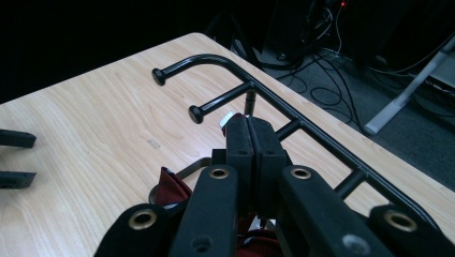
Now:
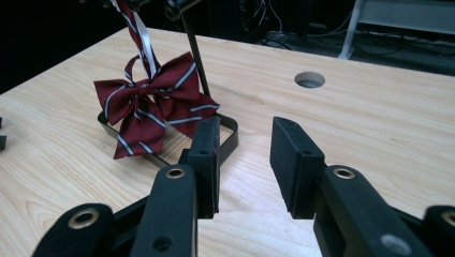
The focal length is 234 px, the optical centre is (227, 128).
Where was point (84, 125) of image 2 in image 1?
[124, 182]
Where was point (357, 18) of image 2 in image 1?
[430, 72]
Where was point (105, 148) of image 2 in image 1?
hidden
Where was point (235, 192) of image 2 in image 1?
out of view
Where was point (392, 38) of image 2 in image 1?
out of view
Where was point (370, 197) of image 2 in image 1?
on the gripper
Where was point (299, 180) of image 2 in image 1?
on the gripper
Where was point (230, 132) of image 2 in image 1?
out of view
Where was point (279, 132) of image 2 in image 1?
on the gripper
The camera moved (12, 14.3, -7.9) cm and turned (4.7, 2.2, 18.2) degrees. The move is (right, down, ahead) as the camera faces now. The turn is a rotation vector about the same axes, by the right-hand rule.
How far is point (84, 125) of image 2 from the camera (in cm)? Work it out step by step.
In image 1: (124, 182)
Lens distortion: small
Without the rotation = (124, 182) rotated by (-4.7, -2.2, -18.2) degrees = (136, 236)
Disparity in y = 236 - 125 = 111 px
Pixels from centre = 236 - 128 = 108 px
Depth = (focal length × move down - pixels from centre × move ahead) / disparity = (234 × 14.3 - 108 × (-7.9)) / 111 = (3346.2 - (-853.2)) / 111 = 4199.4 / 111 = 37.8 cm
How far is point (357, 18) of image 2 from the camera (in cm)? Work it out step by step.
In image 1: (430, 72)
Lens distortion: small
Without the rotation = (430, 72) rotated by (-4.7, -2.2, -18.2) degrees = (387, 37)
Disparity in x = 387 - 357 = 30 px
Pixels from centre = 387 - 227 = 160 px
Depth = (focal length × move right - pixels from centre × move ahead) / disparity = (234 × 12 - 160 × (-7.9)) / 30 = (2808 - (-1264)) / 30 = 4072 / 30 = 135.7 cm
